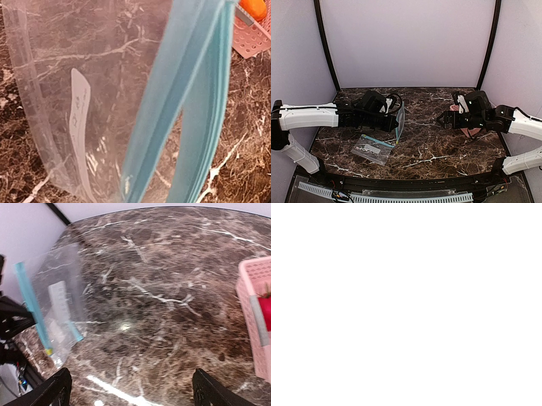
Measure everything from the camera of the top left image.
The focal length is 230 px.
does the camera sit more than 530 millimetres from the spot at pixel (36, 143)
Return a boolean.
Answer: False
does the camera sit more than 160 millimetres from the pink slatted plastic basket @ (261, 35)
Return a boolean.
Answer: True
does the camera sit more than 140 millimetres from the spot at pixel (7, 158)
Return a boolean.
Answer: True
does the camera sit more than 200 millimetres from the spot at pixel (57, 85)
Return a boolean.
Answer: True
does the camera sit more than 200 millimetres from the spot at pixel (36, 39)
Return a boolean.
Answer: True
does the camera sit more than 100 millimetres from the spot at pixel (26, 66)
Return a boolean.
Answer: True
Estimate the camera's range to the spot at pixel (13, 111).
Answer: 236 millimetres
